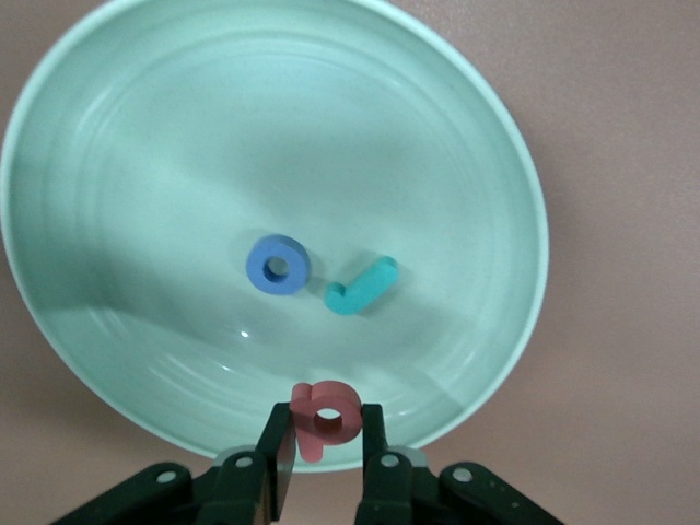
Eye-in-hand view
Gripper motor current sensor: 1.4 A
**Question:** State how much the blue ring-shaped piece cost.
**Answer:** Can't tell from the photo.

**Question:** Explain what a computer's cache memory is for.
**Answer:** Cache memory keeps frequently used data close to the processor so it can be reached quickly.

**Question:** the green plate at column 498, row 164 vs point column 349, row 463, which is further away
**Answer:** point column 349, row 463

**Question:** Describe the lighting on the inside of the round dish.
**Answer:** The lighting is soft and somewhat dim, with faint shadows and a few small bright reflections.

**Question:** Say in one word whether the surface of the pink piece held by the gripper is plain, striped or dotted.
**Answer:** Plain

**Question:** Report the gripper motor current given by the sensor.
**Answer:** The gripper motor current is 1.4 A.

